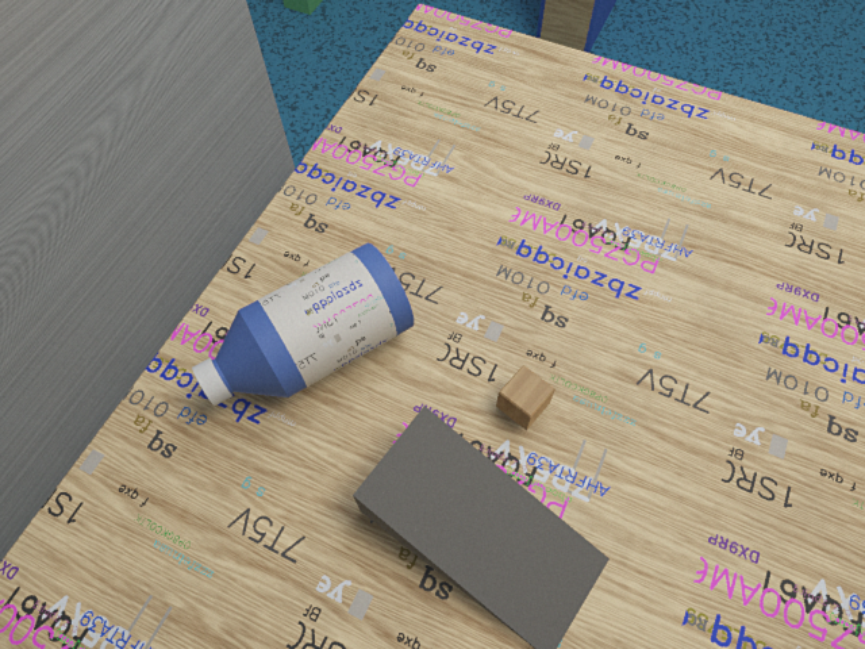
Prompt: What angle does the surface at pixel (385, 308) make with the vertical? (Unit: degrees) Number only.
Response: 38

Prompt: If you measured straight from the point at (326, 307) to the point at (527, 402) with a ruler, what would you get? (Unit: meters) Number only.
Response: 0.148

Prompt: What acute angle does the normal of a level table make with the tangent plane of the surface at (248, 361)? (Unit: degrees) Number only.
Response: 44

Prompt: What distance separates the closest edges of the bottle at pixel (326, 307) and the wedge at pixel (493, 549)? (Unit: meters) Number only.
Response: 0.061

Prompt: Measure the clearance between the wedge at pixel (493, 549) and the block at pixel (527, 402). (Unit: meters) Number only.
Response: 0.040

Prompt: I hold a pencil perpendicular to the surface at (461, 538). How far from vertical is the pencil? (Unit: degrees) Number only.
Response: 17

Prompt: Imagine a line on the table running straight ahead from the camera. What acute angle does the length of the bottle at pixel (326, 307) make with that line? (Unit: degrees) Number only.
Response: 59

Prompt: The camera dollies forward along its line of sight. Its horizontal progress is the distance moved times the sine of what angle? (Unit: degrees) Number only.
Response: 29

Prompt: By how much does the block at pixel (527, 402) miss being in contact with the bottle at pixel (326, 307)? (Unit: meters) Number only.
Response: 0.077

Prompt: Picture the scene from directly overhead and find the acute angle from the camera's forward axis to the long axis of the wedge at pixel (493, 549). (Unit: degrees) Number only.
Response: 51

